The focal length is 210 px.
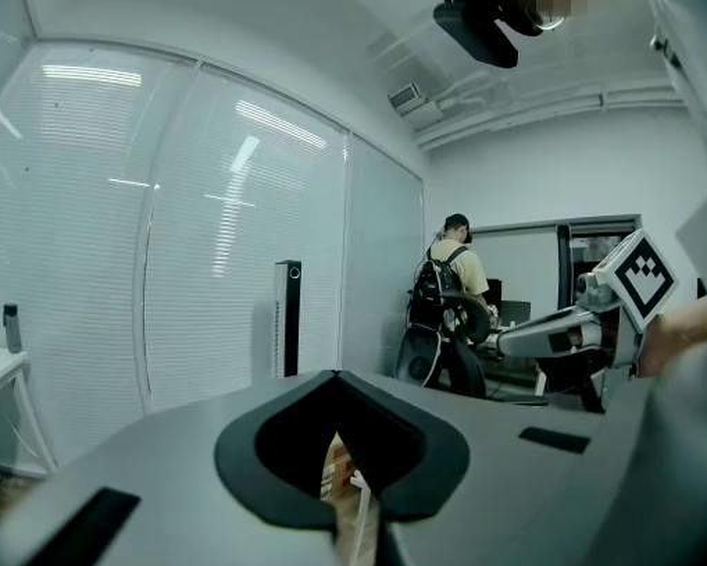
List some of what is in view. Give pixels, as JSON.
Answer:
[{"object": "backpack", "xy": [449, 285]}]

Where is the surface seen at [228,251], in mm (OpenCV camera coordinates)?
(-635, -157, 952)

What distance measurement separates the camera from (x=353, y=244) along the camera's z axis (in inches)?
60.93

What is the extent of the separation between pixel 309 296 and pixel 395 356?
3.799 feet

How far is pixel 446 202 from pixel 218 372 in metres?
2.70

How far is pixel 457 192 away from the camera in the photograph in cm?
222.0

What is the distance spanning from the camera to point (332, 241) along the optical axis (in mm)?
1409

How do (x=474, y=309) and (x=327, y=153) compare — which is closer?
(x=474, y=309)

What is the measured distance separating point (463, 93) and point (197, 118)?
2.46 m

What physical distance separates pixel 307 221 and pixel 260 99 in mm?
872

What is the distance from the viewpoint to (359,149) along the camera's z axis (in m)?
1.57

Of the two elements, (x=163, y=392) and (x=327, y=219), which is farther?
(x=327, y=219)

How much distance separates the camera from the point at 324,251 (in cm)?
136.6

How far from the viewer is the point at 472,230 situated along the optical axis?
2150 millimetres

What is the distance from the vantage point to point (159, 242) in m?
0.72

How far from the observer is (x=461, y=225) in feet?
5.33

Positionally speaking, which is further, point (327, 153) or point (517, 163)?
point (517, 163)

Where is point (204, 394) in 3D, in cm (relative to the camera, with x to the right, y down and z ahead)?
(-75.2, 59.0, 87.2)
